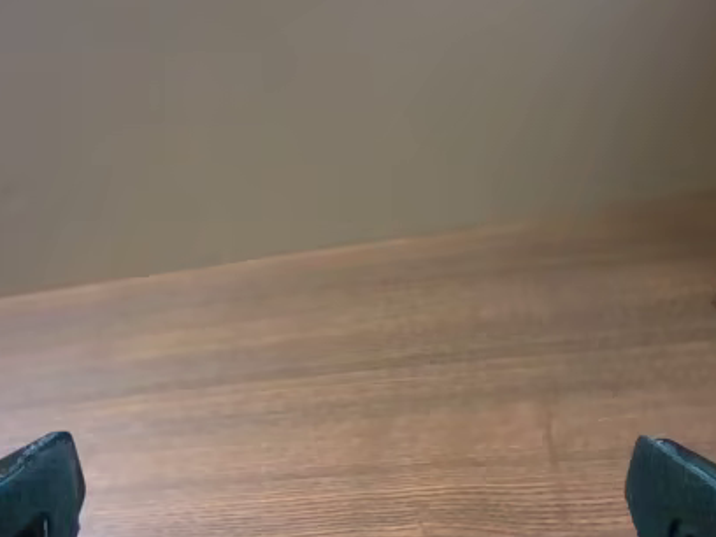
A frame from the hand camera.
Measured in 3D, the distance from the spot at pixel [148, 25] to the spot at pixel [299, 464] is 17.1 in.
Seen from the camera, the spot at pixel [299, 464] lies at a depth of 14.1 in.
The depth at the spot at pixel [258, 378] is 17.7 in.
The spot at pixel [594, 434] is at a depth of 13.1 in.
